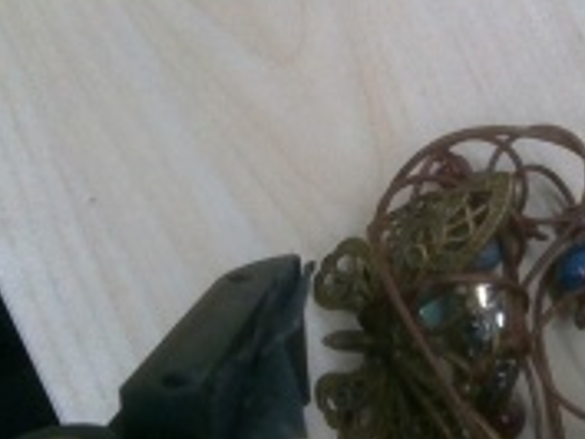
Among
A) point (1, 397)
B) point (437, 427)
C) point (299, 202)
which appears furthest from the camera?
point (1, 397)

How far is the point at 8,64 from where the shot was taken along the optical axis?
0.14m

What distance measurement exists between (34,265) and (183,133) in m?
0.03

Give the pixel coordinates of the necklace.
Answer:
[500, 404]

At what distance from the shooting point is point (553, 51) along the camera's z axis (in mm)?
120

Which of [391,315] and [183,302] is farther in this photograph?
[183,302]

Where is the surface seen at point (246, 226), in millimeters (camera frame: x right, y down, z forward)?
(-7, 1, 129)

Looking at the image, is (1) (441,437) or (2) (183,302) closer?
(1) (441,437)

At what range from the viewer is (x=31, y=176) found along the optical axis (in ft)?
0.46

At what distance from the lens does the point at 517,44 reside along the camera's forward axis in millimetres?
122

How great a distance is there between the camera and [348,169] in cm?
12.6

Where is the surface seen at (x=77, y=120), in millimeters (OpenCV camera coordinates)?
(-36, -17, 138)

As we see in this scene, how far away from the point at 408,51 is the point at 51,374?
0.08 meters

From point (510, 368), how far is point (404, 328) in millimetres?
17

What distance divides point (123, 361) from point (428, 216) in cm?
5.9

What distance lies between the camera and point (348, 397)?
0.11 m

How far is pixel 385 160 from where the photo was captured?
4.90 inches

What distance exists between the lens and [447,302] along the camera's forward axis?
10.4 cm
